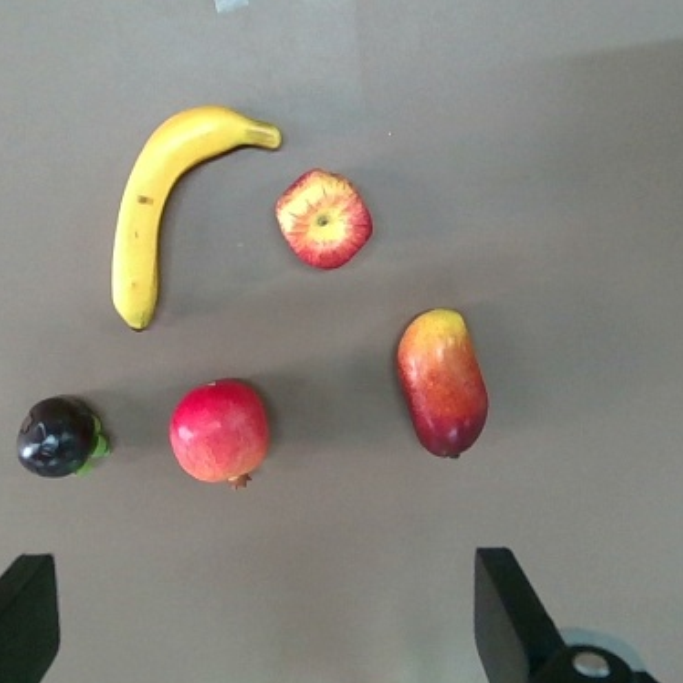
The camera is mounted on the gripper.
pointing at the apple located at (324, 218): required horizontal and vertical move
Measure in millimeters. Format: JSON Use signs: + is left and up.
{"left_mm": -15, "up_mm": 89}

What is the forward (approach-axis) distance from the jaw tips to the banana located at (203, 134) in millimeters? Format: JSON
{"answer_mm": 363}

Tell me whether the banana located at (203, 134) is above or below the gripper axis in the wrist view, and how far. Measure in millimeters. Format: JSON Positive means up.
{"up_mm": 150}

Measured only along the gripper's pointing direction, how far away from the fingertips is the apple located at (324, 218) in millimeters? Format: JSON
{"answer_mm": 345}

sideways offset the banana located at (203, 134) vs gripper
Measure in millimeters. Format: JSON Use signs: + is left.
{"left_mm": 72}

